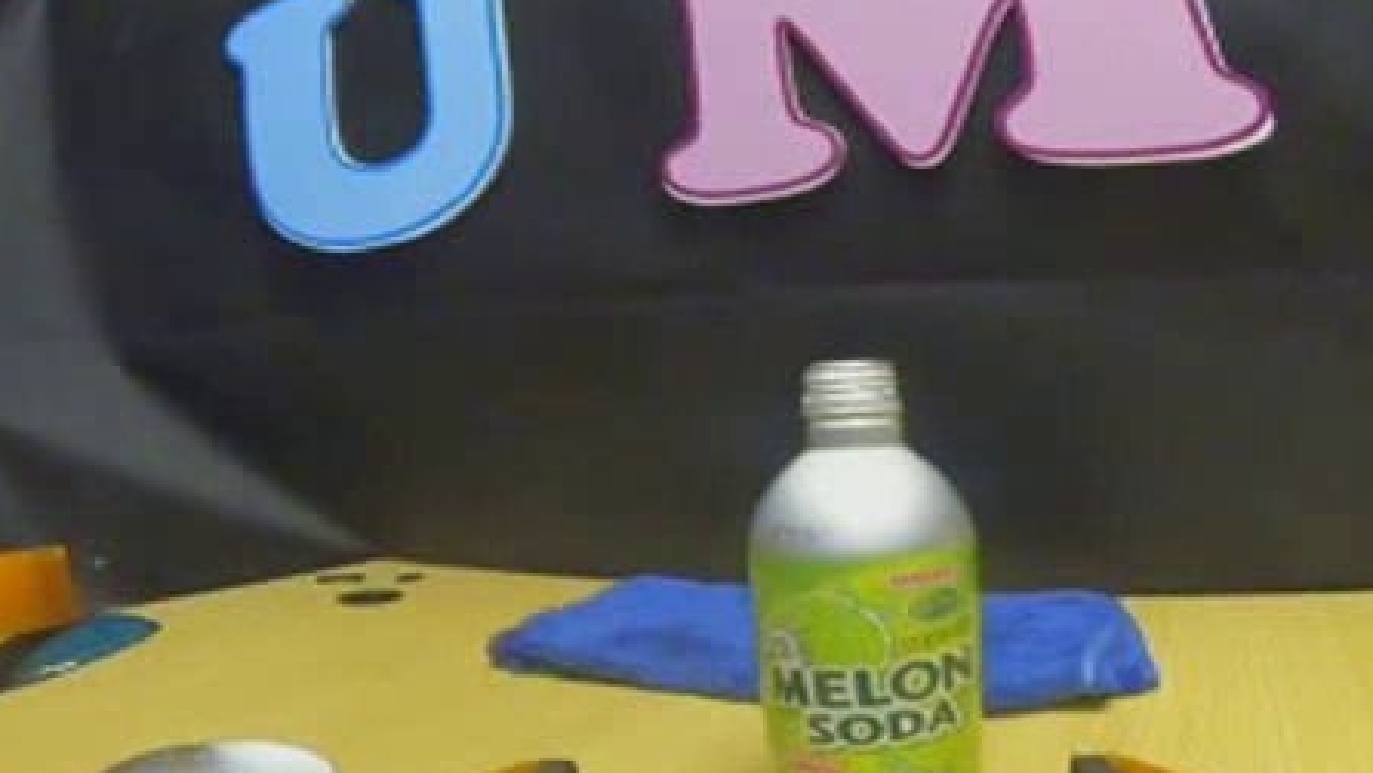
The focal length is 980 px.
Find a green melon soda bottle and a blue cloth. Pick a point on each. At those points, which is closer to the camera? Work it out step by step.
Green melon soda bottle: at (872, 679), depth ≈ 26.9 cm
Blue cloth: at (651, 632), depth ≈ 56.0 cm
Compare the depths: 26.9 < 56.0
Closer to the camera: green melon soda bottle
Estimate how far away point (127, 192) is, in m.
0.754
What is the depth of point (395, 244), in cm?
69.1
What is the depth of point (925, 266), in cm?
59.9
